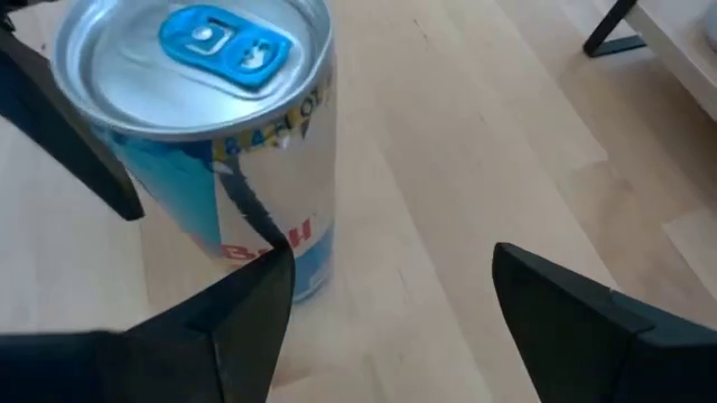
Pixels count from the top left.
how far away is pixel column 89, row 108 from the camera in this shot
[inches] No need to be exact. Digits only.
3
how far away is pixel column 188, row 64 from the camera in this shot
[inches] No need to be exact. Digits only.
3
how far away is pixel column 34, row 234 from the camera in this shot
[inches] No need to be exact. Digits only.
8
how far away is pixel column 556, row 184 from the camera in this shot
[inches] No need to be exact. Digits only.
9
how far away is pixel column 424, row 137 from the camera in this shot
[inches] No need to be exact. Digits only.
9
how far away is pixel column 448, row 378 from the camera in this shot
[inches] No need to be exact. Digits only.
7
